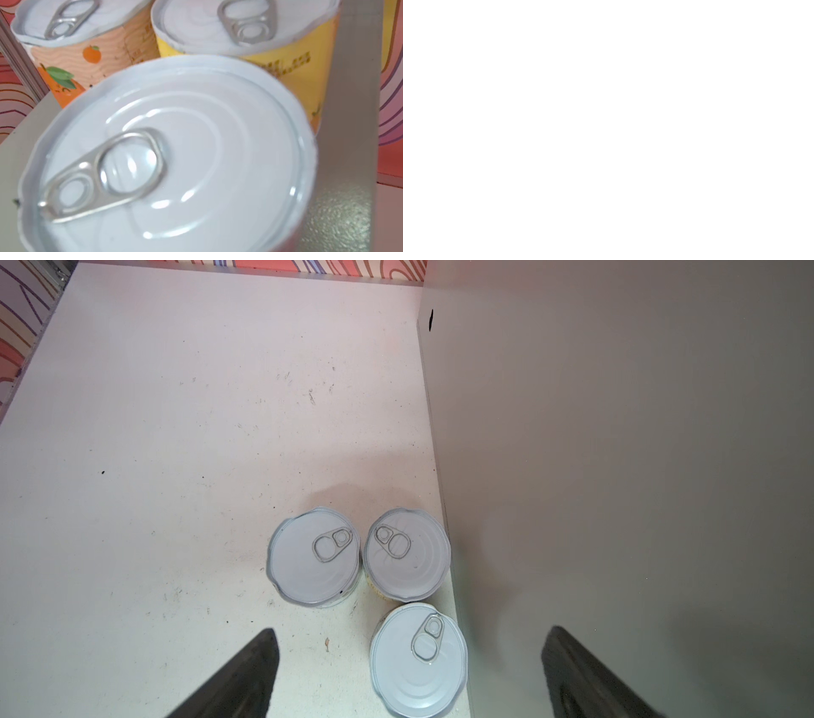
closest to cam between pixel (374, 145) and pixel (127, 130)? Use a full sentence.
Looking at pixel (374, 145) and pixel (127, 130), what sits nearer the lens is pixel (127, 130).
How far does the pink-labelled can at (170, 190) lie from the point of view of this shot? Use a full sentence.
From the viewpoint of this photo, the pink-labelled can at (170, 190) is 6.7 centimeters away.
Estimate the true distance between the pink-labelled can at (170, 190) and pixel (127, 130). Use a full sentence.
Between the pink-labelled can at (170, 190) and pixel (127, 130), the distance is 2.5 centimeters.
Pixel (74, 186) is less than 10 centimeters from camera, true?
yes
Estimate how far from the lens pixel (149, 249) is. Use a full sentence.
The picture puts pixel (149, 249) at a depth of 5.8 centimeters.
